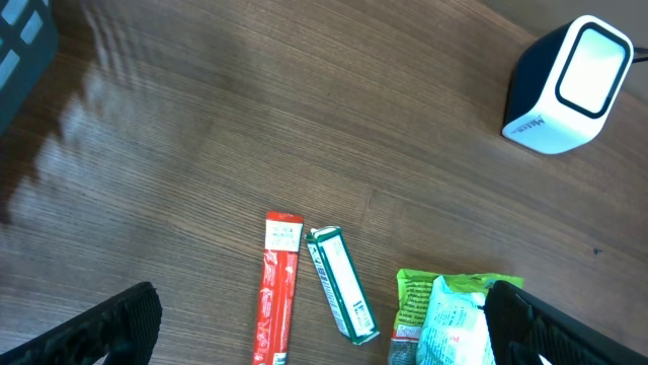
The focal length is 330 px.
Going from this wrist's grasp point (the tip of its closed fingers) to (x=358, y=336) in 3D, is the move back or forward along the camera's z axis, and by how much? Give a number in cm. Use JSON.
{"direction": "forward", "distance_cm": 17.3}

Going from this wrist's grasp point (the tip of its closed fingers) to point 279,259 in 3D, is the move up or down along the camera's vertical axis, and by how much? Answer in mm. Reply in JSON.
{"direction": "down", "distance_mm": 31}

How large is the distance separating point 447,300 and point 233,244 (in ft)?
0.643

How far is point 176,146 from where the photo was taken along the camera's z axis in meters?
0.282

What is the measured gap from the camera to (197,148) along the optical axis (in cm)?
28.6

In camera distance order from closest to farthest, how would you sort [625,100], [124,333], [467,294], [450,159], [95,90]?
[124,333] → [95,90] → [467,294] → [450,159] → [625,100]

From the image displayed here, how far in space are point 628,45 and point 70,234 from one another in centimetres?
55.1

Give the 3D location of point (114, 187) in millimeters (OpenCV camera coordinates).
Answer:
(-169, 3, 263)

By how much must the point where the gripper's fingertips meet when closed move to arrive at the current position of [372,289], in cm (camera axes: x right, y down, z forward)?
(4.6, 6.7, 21.9)

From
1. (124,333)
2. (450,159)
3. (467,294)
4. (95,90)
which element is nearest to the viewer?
(124,333)

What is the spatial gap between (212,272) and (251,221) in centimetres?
5.3

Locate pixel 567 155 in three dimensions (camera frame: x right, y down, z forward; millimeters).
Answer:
(311, -36, 417)

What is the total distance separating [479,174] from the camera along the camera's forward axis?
0.372 m

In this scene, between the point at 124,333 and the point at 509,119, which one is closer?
the point at 124,333

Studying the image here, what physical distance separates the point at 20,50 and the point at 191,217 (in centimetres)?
15.9

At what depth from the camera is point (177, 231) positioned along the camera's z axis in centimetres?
27.2

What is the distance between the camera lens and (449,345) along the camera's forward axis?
0.286 meters

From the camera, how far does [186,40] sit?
0.298m

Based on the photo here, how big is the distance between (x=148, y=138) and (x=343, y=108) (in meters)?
0.182

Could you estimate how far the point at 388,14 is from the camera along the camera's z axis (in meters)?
0.369

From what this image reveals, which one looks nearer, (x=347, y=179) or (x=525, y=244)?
(x=347, y=179)

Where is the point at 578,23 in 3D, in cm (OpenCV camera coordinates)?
(25.3, -15.9, 32.5)

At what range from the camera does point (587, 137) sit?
350 mm

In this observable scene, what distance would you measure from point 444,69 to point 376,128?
0.120m

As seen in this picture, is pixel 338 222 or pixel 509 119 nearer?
pixel 338 222

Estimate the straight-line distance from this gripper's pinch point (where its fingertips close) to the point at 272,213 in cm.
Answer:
20.1

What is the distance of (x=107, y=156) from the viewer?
0.265m
